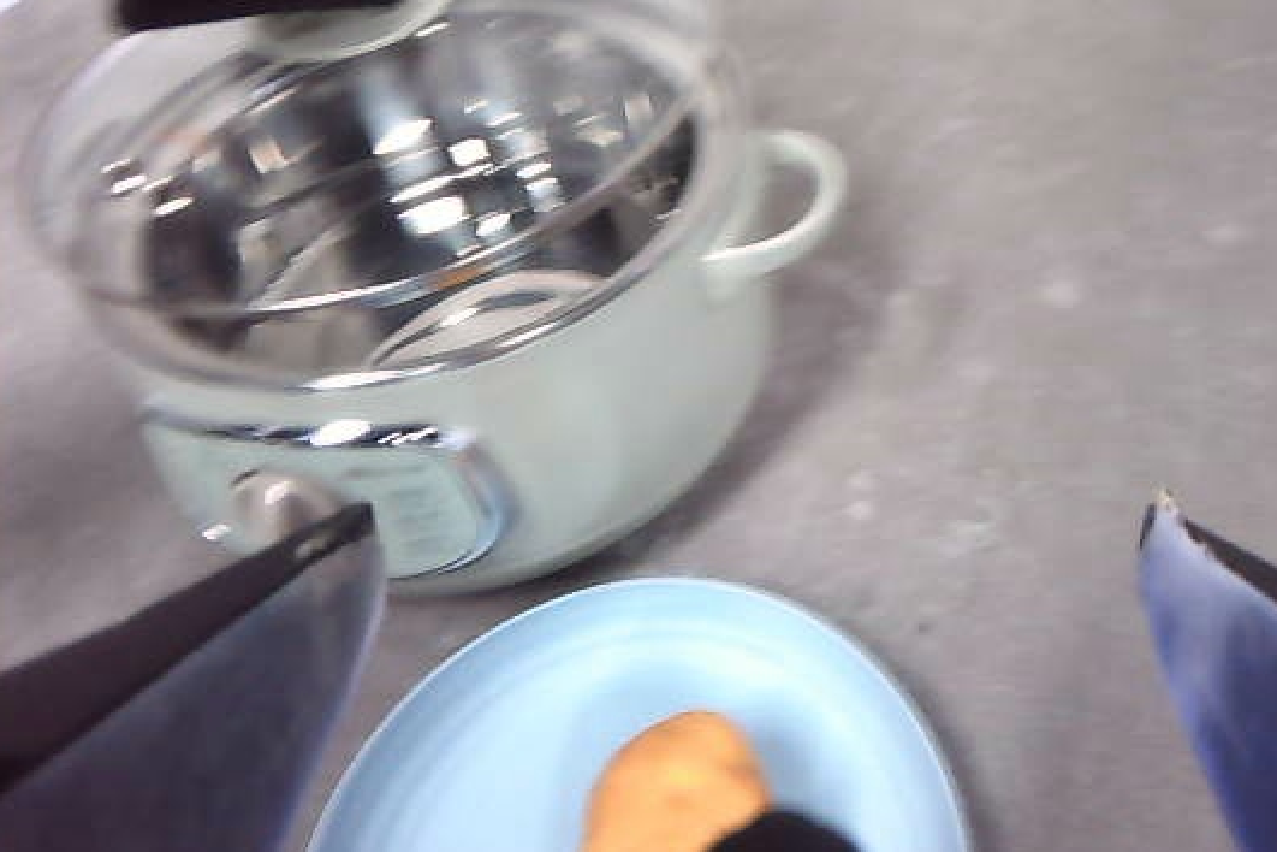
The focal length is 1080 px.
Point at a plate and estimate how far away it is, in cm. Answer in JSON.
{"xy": [494, 737], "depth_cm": 37.0}
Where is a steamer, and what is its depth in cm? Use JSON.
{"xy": [604, 386], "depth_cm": 35.2}
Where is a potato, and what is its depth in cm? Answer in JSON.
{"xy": [669, 805], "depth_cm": 29.9}
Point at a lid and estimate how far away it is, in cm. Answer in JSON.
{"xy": [412, 138], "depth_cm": 48.1}
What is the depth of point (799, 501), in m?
0.436
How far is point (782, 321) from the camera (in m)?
0.505
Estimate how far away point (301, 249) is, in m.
0.466
